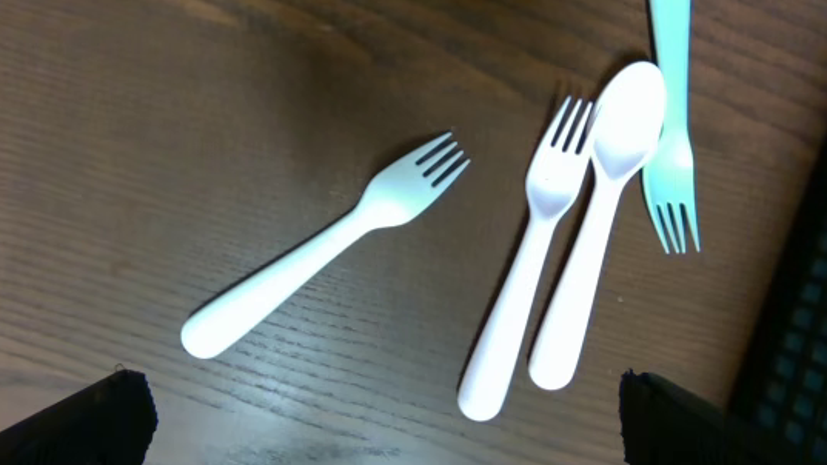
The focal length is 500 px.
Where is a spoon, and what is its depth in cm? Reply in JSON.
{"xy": [629, 108], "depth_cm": 23.1}
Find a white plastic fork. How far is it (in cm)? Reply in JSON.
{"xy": [556, 170], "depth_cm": 23.7}
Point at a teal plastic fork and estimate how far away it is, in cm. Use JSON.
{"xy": [670, 170], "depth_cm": 23.8}
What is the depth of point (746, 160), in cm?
24.5
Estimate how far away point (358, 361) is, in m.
0.244
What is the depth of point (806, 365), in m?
0.224
